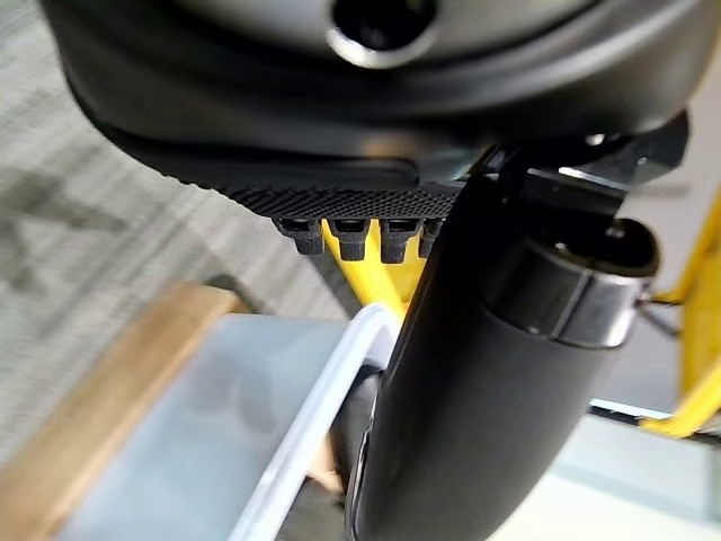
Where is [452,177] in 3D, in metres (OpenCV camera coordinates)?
(0.014, -0.020, 0.061)

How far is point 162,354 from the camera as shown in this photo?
0.530 meters

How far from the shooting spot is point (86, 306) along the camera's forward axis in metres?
0.578

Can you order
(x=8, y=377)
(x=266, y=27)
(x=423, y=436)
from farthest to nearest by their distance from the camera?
(x=8, y=377), (x=423, y=436), (x=266, y=27)

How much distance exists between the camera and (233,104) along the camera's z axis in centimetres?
4.8

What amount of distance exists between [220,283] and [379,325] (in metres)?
0.496

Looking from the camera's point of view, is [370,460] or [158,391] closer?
[370,460]

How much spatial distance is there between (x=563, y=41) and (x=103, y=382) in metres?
0.676

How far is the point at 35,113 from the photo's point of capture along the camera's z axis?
484 millimetres

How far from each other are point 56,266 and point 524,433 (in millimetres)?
716

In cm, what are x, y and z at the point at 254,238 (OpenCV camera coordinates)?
(-30.1, -11.7, 83.8)

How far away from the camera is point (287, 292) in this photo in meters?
0.962

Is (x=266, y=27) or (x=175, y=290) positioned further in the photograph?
(x=175, y=290)

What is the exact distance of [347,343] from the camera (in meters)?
0.383

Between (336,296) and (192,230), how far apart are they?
0.537 m

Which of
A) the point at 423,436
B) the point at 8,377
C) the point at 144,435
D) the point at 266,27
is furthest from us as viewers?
the point at 8,377

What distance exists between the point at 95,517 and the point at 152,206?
0.493 metres

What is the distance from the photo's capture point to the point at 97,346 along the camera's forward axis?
59.8 centimetres

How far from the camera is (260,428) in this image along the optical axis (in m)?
0.367

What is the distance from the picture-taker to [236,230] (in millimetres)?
794

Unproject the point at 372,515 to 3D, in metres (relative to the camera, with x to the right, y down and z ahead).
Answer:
(-0.001, 0.056, 0.084)

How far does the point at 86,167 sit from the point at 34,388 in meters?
0.360
